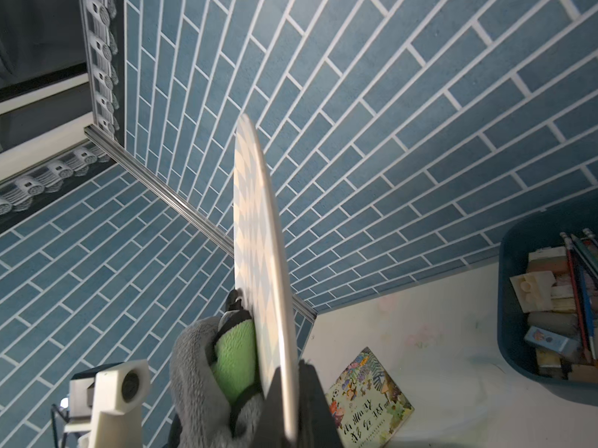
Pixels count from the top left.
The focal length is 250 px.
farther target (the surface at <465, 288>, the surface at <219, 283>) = surface at <219, 283>
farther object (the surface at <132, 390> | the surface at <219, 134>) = surface at <219, 134>
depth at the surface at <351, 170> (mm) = 520
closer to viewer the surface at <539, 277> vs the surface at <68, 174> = surface at <539, 277>
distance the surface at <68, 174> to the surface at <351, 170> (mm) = 747
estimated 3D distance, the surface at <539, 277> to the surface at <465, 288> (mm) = 152
